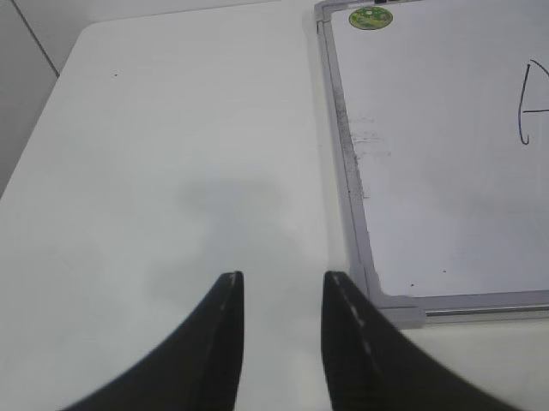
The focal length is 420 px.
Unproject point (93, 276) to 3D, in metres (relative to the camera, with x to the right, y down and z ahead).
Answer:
(-0.154, 0.072, 0.362)

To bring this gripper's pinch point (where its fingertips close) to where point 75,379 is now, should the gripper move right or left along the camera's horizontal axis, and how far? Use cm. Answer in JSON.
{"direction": "left", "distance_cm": 14.6}

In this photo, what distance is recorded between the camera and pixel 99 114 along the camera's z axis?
19.89 inches

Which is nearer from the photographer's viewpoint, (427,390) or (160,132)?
(427,390)

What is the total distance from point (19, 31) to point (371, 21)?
0.443 m

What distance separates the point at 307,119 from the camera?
0.462m

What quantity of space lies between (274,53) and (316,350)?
384 mm

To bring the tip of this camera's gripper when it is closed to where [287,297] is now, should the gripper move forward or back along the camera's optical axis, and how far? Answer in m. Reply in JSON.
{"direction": "forward", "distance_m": 0.210}

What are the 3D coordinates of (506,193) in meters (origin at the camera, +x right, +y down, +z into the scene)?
(0.199, 0.002, 0.365)

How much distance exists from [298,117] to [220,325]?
39.6cm

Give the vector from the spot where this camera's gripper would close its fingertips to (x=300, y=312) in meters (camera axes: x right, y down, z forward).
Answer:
(0.017, 0.057, 0.201)

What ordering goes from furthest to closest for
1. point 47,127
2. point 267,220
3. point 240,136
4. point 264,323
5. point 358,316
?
point 47,127, point 240,136, point 267,220, point 264,323, point 358,316

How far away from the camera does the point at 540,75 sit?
0.451 meters

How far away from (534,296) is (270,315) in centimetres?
19.2

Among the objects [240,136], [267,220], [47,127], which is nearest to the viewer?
[267,220]

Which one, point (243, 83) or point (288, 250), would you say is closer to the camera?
point (288, 250)

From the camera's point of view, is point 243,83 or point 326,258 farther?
point 243,83

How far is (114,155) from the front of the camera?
1.499ft

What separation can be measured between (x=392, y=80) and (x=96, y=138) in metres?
0.338

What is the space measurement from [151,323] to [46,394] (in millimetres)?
83

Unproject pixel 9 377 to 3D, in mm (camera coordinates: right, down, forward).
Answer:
(-195, 137, 313)

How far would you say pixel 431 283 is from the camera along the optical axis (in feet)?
1.055

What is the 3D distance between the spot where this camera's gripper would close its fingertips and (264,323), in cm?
20.9

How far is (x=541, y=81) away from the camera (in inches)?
17.54

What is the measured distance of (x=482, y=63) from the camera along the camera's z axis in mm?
474

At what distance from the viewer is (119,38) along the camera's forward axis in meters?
0.614

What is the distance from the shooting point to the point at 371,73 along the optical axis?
488mm
